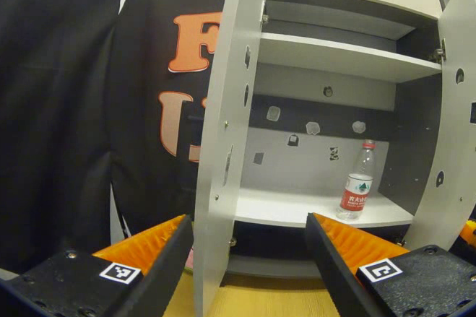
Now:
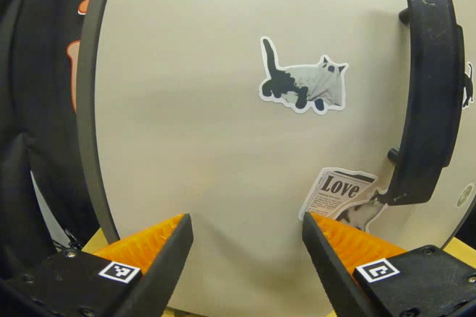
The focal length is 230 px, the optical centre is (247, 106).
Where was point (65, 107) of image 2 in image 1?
[149, 133]
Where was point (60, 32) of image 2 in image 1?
[150, 80]
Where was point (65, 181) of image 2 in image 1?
[138, 191]
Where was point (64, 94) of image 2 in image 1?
[152, 128]
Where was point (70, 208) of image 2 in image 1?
[136, 212]
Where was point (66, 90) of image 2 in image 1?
[154, 125]
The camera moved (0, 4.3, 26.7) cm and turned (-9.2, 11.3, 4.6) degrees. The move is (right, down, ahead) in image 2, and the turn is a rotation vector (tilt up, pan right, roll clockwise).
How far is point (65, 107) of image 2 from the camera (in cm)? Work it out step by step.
Same point in image 1: (149, 133)
Lens distortion: too large to triangulate
Depth ≈ 55.6 cm
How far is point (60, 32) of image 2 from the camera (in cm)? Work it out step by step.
Same point in image 1: (150, 80)
Lens distortion: too large to triangulate
Depth ≈ 51.0 cm
